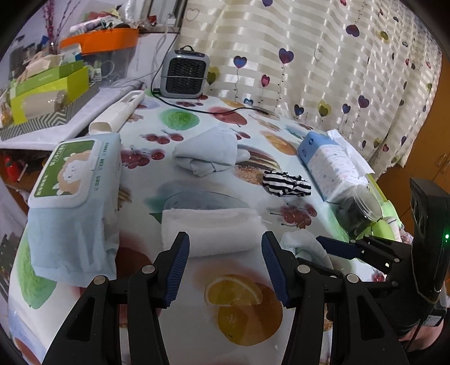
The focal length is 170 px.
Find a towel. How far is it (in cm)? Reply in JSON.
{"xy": [213, 151], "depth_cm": 21.1}
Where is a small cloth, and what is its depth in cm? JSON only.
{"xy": [280, 184], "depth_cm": 22.1}
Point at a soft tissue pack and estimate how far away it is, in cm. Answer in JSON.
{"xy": [332, 169], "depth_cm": 24.5}
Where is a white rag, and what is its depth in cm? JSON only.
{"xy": [300, 242], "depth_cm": 16.0}
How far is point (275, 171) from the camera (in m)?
0.279
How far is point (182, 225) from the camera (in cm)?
15.3
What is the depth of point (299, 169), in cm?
30.6
